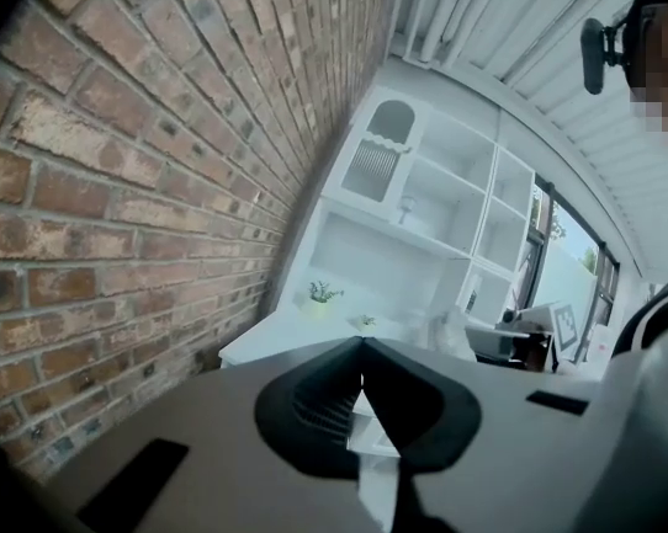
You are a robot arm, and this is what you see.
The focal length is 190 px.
* **pixel (440, 193) camera range:** 0.84 m
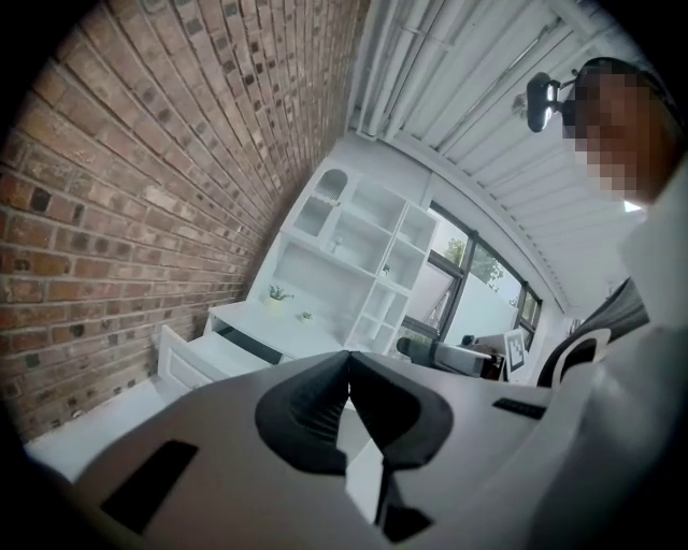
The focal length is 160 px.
* **pixel (317, 227) camera range:** 1.02 m
